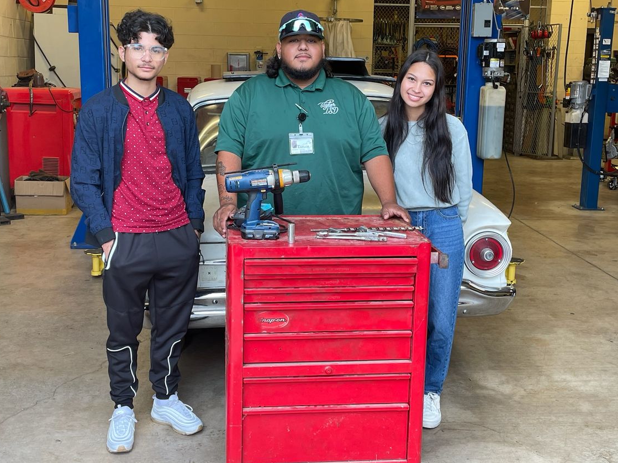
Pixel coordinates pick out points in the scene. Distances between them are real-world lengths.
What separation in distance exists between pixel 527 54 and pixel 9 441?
12.7 m

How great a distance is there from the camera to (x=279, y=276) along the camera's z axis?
235 cm

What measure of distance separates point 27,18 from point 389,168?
900cm

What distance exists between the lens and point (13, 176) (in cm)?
830

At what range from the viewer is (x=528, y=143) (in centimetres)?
1418

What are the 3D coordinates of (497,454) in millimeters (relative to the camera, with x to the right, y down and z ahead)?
(801, 946, 3050)

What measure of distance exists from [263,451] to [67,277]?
346 cm

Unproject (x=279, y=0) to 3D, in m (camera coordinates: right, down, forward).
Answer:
(-0.52, -4.02, 12.50)

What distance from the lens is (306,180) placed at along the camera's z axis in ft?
8.38

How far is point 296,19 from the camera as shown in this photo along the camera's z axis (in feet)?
9.76

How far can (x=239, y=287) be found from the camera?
7.67 ft

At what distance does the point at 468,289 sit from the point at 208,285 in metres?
1.24

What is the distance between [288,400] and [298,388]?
0.06 metres

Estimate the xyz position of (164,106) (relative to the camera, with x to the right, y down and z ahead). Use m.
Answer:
(-0.58, -0.50, 2.89)

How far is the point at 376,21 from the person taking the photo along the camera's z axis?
13924 millimetres

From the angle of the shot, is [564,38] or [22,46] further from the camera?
[564,38]

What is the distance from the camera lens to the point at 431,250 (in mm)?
2411

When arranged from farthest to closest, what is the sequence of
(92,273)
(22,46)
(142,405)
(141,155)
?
(22,46) → (92,273) → (142,405) → (141,155)

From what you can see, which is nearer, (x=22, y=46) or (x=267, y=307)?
(x=267, y=307)

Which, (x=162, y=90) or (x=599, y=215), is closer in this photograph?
(x=162, y=90)

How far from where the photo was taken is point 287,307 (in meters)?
2.38

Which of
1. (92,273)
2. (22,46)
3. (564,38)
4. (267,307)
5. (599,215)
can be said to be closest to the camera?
(267,307)

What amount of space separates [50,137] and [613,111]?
6504mm
